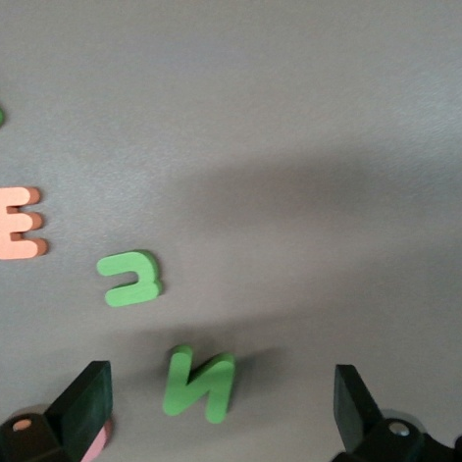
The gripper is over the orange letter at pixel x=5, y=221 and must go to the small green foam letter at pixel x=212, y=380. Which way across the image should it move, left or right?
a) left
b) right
b

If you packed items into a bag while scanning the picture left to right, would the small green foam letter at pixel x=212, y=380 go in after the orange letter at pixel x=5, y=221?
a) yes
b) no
a

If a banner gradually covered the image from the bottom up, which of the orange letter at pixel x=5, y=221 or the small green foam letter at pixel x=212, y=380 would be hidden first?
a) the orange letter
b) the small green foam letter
b

